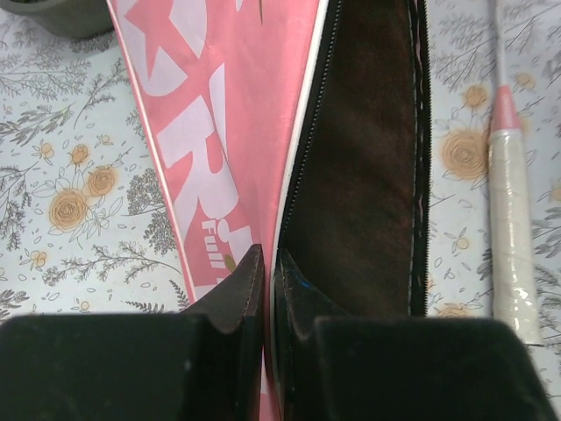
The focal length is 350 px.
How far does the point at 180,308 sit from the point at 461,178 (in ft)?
0.866

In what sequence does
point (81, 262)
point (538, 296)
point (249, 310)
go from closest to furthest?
point (249, 310) < point (538, 296) < point (81, 262)

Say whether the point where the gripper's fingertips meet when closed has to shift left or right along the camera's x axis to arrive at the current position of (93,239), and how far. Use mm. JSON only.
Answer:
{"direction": "left", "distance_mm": 165}

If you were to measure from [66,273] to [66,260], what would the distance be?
12 mm

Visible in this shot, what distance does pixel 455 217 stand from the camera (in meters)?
0.284

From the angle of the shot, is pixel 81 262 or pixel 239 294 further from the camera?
pixel 81 262

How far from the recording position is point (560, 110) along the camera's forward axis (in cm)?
29.2

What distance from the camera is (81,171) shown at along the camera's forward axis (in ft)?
1.090

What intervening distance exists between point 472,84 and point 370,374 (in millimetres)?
347

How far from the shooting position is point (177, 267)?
30.1 centimetres

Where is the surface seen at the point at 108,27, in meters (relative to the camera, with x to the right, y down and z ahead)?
(-0.171, -0.193, 0.352)

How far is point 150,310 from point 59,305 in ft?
0.286

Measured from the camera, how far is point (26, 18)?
1.247 ft

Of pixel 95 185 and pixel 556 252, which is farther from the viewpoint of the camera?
pixel 95 185

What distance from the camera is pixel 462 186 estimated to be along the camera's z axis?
11.35 inches

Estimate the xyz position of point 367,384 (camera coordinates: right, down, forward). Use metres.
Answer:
(0.009, 0.016, 0.032)

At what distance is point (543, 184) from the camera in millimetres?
281

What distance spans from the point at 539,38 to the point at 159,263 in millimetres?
397

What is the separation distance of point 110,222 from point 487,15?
15.80 inches

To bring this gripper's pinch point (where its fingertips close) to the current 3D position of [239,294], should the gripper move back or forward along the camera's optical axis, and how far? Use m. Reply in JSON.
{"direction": "back", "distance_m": 0.056}

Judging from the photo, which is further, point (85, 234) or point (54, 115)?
point (54, 115)

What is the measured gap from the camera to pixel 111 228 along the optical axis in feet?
1.037

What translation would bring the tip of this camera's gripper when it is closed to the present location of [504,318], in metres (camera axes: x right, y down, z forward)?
(0.169, 0.058, 0.098)

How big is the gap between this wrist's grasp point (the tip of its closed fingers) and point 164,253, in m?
0.184

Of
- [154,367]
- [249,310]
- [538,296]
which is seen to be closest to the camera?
[154,367]

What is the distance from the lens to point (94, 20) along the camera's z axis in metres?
0.336

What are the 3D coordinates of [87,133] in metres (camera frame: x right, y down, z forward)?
(-0.186, -0.080, 0.340)
